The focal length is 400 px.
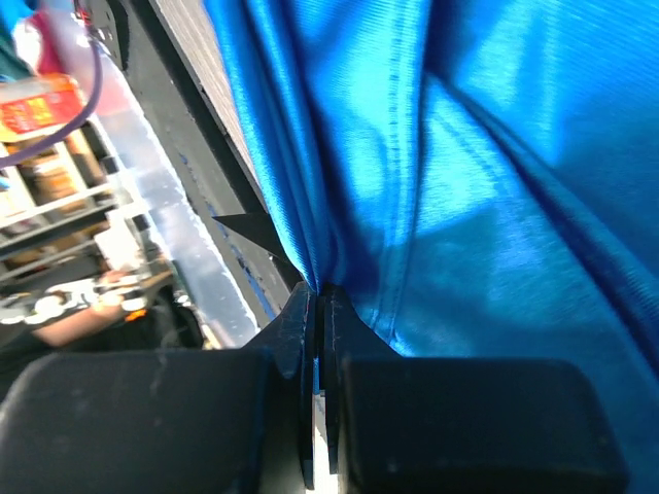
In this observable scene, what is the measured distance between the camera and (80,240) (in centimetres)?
335.4

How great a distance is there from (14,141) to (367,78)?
757 mm

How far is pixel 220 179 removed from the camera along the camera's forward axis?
26.3 centimetres

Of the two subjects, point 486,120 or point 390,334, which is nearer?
point 486,120

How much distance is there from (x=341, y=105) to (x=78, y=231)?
3.538 meters

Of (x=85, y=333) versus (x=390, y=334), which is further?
(x=85, y=333)

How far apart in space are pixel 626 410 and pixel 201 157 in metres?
0.262

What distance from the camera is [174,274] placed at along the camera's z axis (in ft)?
2.253

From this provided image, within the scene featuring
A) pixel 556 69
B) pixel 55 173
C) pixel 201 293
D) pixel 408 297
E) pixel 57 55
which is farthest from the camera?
pixel 55 173

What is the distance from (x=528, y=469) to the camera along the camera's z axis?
0.093 feet

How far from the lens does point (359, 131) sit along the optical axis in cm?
11.9

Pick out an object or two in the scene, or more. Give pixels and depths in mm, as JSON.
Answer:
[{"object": "dark base plate", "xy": [196, 113], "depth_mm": 256}]

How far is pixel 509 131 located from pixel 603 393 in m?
0.067

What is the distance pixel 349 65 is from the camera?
0.362ft

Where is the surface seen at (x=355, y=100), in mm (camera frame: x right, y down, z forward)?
(7, -42, 115)

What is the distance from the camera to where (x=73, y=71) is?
24.57 inches

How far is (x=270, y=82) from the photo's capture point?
12.7 centimetres

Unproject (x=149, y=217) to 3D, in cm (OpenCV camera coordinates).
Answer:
(-29.2, -4.6, 64.8)
